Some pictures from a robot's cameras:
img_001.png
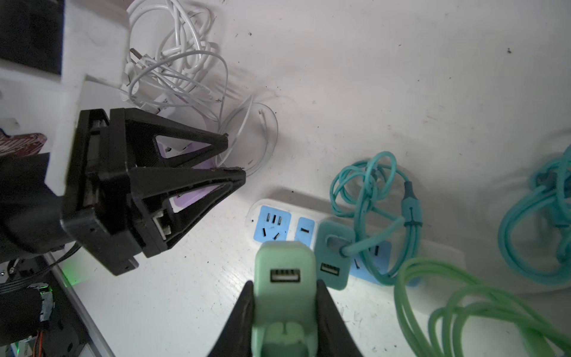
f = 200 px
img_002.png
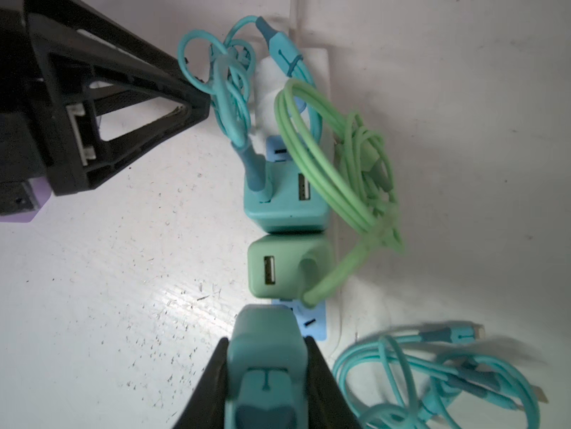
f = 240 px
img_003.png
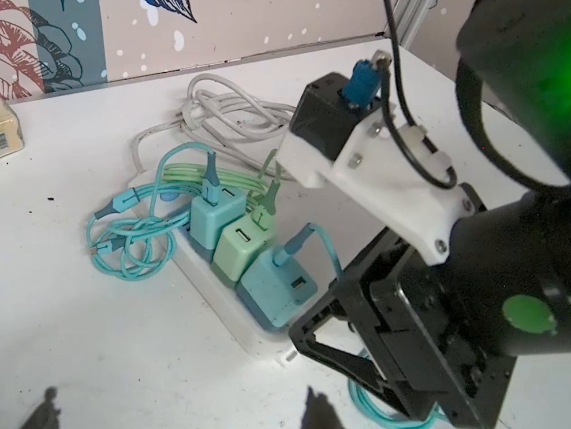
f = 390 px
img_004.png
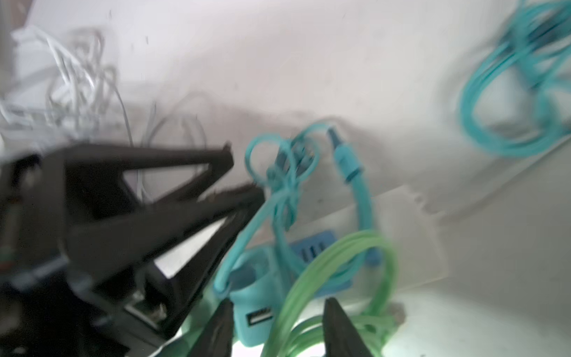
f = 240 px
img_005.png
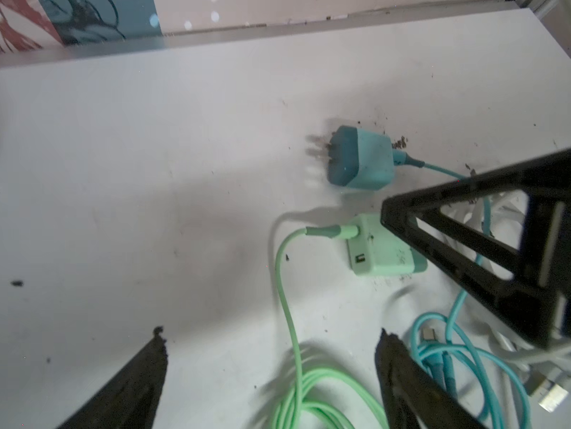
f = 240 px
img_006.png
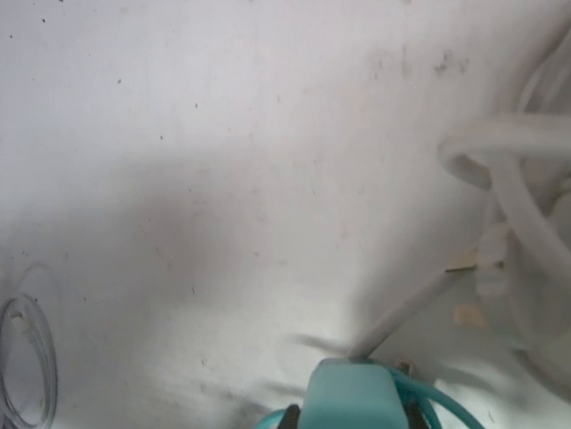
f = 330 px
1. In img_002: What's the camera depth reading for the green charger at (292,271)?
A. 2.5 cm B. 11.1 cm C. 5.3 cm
B
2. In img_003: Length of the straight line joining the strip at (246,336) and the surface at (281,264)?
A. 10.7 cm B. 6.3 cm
B
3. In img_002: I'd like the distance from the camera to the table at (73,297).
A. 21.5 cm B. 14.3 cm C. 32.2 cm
A
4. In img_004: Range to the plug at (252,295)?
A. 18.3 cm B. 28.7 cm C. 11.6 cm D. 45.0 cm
C
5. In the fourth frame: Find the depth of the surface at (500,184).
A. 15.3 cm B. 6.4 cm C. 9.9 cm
A
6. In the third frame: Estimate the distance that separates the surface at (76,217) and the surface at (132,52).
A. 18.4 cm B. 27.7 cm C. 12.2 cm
B
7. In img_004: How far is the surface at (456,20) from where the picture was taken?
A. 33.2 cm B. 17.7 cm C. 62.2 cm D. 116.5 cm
B
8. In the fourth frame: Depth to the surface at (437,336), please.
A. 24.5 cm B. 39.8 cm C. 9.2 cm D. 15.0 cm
D
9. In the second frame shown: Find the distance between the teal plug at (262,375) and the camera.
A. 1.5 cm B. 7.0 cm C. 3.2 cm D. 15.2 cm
B
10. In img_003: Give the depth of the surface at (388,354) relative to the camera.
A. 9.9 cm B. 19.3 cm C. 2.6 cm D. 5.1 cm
B
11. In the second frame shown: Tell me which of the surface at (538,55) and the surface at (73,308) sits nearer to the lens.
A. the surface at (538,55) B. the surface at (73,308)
A
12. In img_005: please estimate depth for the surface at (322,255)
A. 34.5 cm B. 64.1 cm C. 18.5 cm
C
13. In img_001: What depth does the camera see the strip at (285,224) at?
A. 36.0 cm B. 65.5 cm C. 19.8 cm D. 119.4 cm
C
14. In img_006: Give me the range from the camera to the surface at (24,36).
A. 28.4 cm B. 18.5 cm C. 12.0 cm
A
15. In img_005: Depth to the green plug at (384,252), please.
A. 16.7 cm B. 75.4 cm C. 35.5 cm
A
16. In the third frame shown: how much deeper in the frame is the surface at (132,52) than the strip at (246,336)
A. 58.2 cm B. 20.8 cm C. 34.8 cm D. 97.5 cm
B
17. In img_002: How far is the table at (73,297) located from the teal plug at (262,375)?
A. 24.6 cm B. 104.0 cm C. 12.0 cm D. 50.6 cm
A
